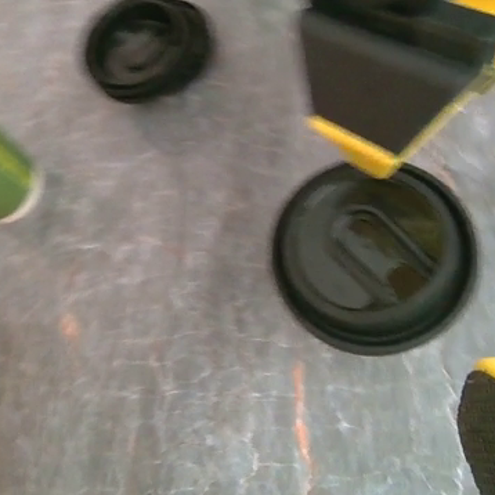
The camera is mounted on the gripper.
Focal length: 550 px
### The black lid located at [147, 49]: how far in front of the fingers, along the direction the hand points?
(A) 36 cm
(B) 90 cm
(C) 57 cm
A

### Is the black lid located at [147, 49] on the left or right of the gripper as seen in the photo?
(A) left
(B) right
A

